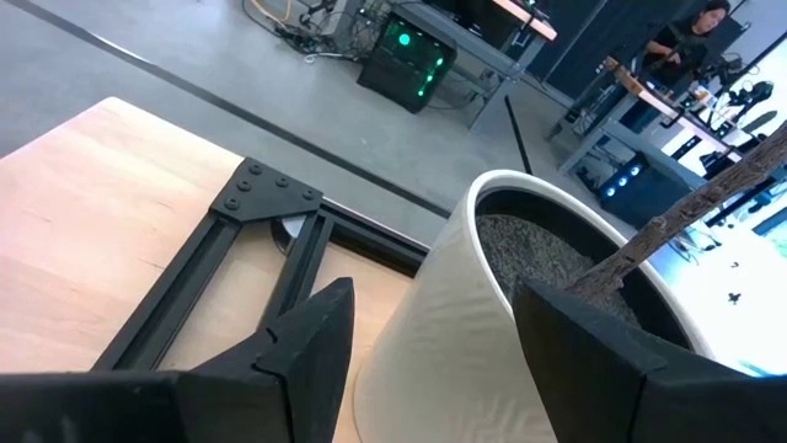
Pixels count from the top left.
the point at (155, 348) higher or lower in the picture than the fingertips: lower
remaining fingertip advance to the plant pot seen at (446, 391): 0.8 inches
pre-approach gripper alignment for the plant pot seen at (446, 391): 0.3 inches to the right; 2.1 inches down
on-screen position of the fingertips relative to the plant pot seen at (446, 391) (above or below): above
